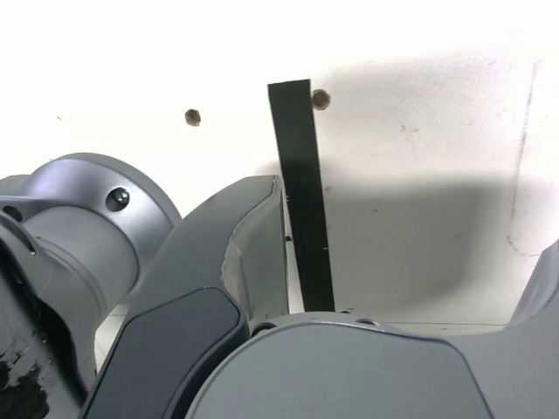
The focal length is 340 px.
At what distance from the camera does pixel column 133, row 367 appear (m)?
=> Roughly 0.062 metres
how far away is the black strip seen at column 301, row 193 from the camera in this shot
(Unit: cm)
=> Roughly 18.2 centimetres
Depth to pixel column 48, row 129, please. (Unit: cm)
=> Roughly 18.9 centimetres
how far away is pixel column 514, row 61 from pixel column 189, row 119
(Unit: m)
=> Roughly 0.146 metres
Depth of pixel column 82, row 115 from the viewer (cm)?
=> Roughly 18.1 centimetres
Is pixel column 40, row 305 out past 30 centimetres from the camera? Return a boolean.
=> False
